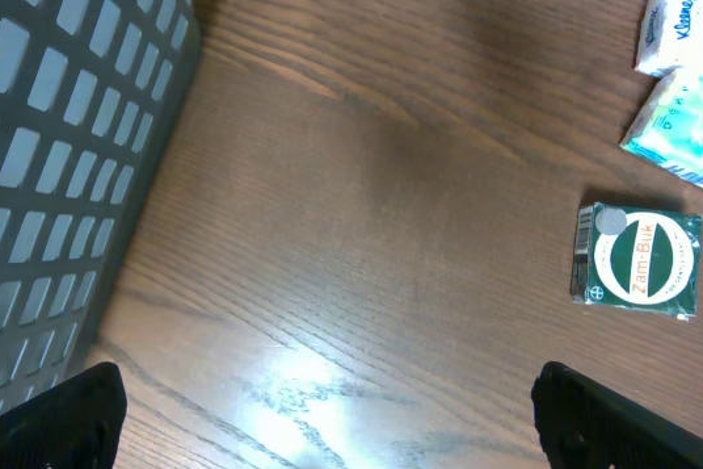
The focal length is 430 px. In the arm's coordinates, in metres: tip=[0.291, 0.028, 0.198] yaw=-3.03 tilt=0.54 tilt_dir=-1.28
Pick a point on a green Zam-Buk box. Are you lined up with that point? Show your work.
Green Zam-Buk box: pixel (638, 243)
Going straight down, the gripper lands at: (353, 308)
Gap right in the picture ≈ 0.174 m
Gap up in the picture ≈ 0.045 m
Picture right, in the arm's axes = (cos(yaw), sin(yaw)) = (cos(-3.03), sin(-3.03)) = (-0.994, -0.111)
Picture up, in the arm's axes = (-sin(yaw), cos(yaw)) = (0.111, -0.994)
Move = gap right · picture right + gap up · picture up = 0.174 · (-0.994, -0.111) + 0.045 · (0.111, -0.994) = (-0.168, -0.064) m
New position = tip + move = (0.291, 0.028) + (-0.168, -0.064) = (0.123, -0.036) m
Distance to move = √((-0.168)² + (-0.064)²) = 0.180 m
Lined up (within 0.02 m)? 0.180 ≥ 0.02, so no
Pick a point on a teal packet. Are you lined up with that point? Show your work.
Teal packet: pixel (683, 133)
Going straight down, the gripper lands at: (353, 308)
Gap right in the picture ≈ 0.199 m
Gap up in the picture ≈ 0.111 m
Picture right, in the arm's axes = (cos(yaw), sin(yaw)) = (cos(-3.03), sin(-3.03)) = (-0.994, -0.111)
Picture up, in the arm's axes = (-sin(yaw), cos(yaw)) = (0.111, -0.994)
Move = gap right · picture right + gap up · picture up = 0.199 · (-0.994, -0.111) + 0.111 · (0.111, -0.994) = (-0.185, -0.132) m
New position = tip + move = (0.291, 0.028) + (-0.185, -0.132) = (0.106, -0.104) m
Distance to move = √((-0.185)² + (-0.132)²) = 0.227 m
Lined up (within 0.02 m)? 0.227 ≥ 0.02, so no
